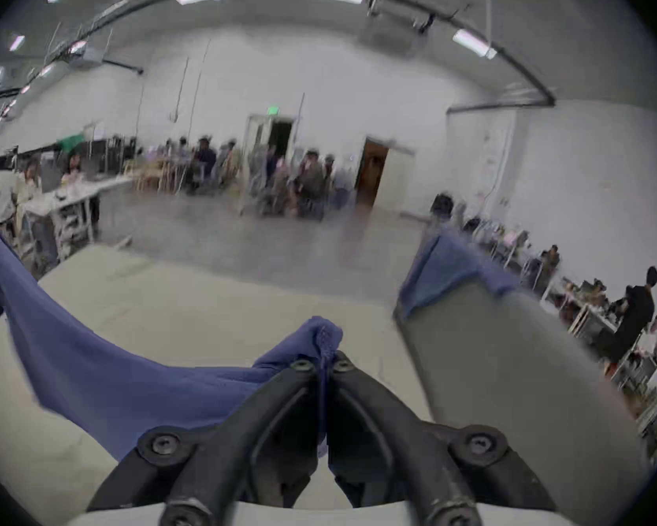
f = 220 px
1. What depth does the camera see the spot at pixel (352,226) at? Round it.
About 447 cm
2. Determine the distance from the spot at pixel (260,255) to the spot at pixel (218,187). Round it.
About 281 cm
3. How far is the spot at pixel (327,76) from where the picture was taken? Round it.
About 500 cm
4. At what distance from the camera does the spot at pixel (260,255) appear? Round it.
About 251 cm
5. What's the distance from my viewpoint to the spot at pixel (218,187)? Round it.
About 427 cm
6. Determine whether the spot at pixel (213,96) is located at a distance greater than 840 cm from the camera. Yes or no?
No
